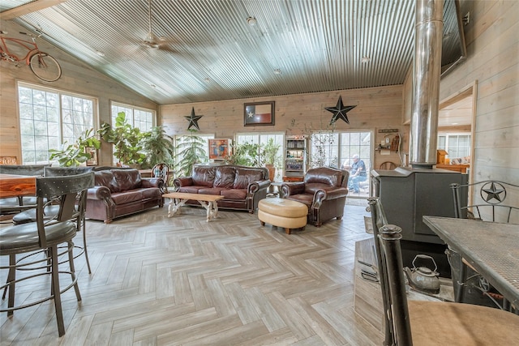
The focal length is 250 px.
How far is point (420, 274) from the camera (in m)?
1.96
